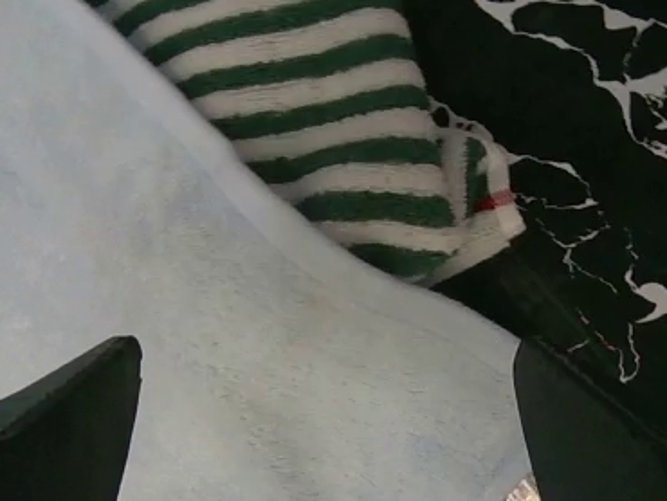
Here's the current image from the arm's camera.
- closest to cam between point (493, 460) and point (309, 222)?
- point (309, 222)
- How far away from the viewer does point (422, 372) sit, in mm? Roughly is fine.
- 246 millimeters
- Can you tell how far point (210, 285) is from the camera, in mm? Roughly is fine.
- 241 millimeters
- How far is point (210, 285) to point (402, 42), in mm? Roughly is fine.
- 102 millimeters
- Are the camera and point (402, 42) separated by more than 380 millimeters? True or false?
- false
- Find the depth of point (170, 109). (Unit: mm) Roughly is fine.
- 230 millimeters
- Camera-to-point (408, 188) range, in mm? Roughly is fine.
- 204 millimeters
